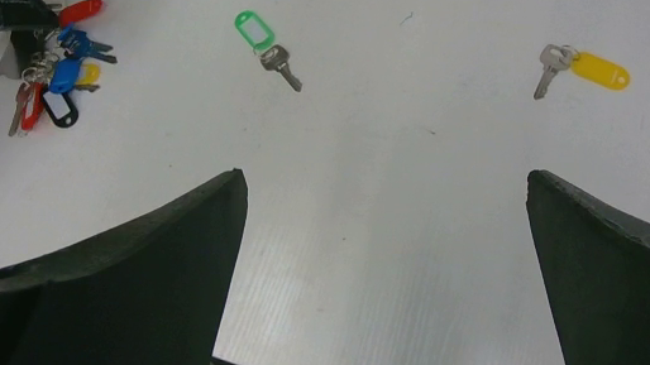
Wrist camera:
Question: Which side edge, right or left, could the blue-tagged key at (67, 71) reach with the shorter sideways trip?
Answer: Left.

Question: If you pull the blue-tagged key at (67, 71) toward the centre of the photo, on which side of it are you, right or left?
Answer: Right.

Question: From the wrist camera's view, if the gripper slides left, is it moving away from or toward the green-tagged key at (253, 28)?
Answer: Toward.

